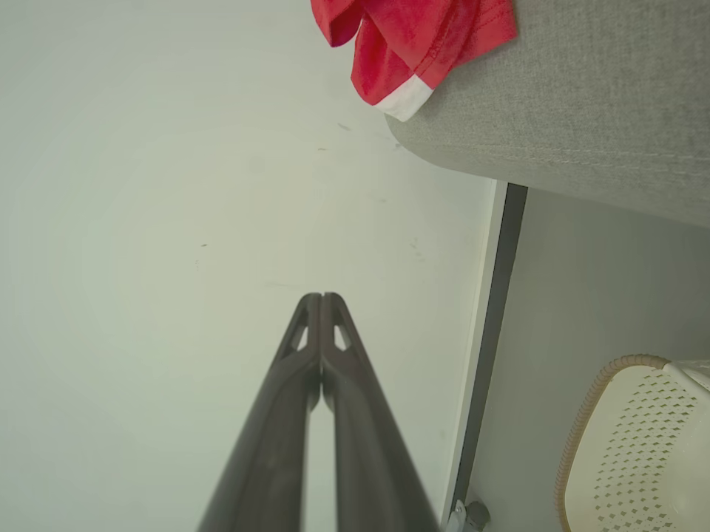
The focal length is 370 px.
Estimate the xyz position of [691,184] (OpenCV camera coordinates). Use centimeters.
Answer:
(13.5, -3.3, 15.0)

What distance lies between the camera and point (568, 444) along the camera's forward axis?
43.4cm

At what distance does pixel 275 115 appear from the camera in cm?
56.6

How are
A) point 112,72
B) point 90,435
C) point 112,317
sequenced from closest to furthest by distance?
point 112,72, point 112,317, point 90,435

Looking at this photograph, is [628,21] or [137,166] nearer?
[628,21]

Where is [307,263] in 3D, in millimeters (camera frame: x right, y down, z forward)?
(-87, -5, 663)

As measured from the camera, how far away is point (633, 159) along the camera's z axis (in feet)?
0.539

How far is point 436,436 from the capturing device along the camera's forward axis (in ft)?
2.911

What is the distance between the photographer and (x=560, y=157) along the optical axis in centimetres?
20.5

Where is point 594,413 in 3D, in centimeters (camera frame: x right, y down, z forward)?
(27.1, 16.7, 40.5)

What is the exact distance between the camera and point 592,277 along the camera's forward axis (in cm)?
56.4

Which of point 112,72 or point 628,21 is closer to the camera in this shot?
point 628,21

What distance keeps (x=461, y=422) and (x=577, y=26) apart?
2.879 ft

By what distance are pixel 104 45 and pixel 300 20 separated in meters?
0.274

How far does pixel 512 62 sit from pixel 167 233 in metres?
0.567

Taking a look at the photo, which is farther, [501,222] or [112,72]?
[501,222]

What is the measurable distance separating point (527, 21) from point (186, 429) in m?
0.872

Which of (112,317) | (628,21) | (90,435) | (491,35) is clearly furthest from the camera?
(90,435)

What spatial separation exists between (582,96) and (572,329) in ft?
1.770

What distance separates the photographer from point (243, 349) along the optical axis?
706 mm

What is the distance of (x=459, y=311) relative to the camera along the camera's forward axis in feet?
2.482

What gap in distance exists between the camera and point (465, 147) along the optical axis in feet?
0.966

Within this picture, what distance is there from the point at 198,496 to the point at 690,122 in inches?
41.29
